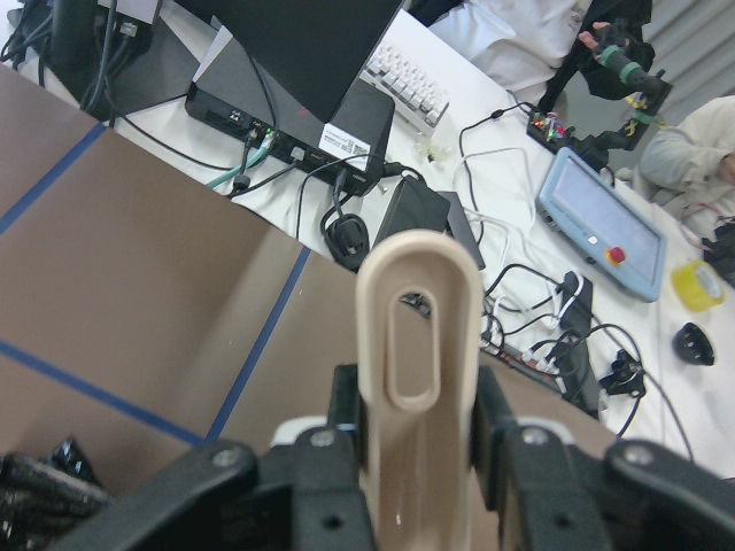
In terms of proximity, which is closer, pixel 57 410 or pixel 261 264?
pixel 57 410

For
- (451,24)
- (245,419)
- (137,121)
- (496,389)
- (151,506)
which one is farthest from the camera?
(451,24)

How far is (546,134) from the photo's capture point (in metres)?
1.171

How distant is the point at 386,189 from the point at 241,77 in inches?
10.14

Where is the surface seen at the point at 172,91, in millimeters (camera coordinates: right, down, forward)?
(-248, -227, 658)

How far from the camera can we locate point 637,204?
1.300 m

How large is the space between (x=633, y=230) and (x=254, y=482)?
1.223 meters

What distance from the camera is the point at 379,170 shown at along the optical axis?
74.2 cm

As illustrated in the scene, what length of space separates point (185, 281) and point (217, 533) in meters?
0.434

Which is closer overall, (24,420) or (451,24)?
(24,420)

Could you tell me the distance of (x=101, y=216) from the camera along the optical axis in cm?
49.0

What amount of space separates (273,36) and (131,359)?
1.152ft

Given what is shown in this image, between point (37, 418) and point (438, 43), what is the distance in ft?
3.334

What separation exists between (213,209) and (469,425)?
464mm

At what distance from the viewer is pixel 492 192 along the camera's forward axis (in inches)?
38.10

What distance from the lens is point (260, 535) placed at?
10.4 cm

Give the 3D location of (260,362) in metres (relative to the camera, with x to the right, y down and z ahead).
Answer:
(-0.107, 0.084, 0.507)

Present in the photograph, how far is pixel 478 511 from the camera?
260 mm

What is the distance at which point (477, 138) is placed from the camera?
3.375ft

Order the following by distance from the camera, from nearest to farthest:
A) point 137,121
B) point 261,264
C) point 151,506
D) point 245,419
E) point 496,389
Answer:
point 151,506 → point 496,389 → point 245,419 → point 261,264 → point 137,121

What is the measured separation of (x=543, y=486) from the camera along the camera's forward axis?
90 mm

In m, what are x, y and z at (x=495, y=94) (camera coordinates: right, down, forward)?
(0.268, -0.391, 1.157)

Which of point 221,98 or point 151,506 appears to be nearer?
point 151,506
